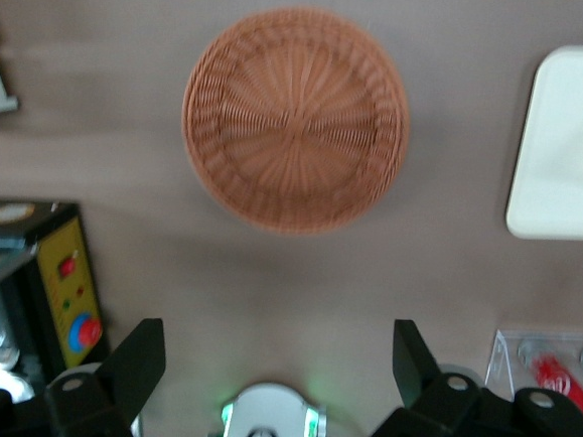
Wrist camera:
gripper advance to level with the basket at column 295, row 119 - 397 millimeters.
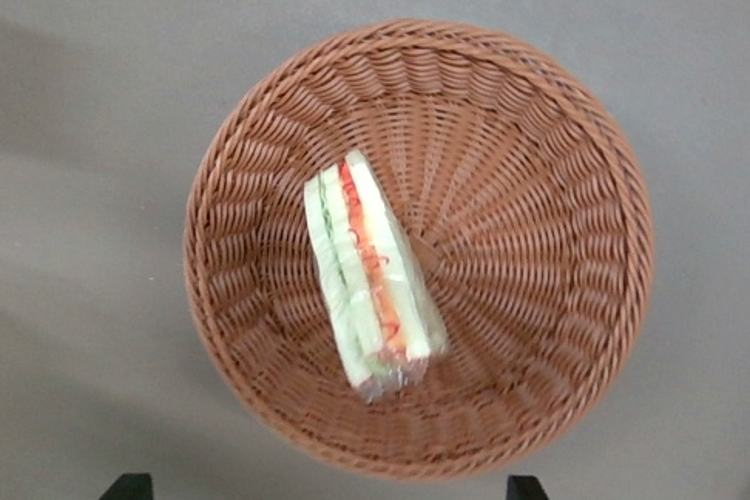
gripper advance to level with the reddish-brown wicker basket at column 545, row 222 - 248 millimeters.
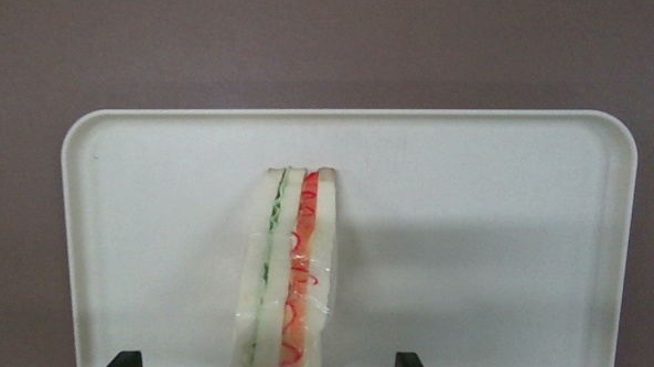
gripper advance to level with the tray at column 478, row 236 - 131 millimeters.
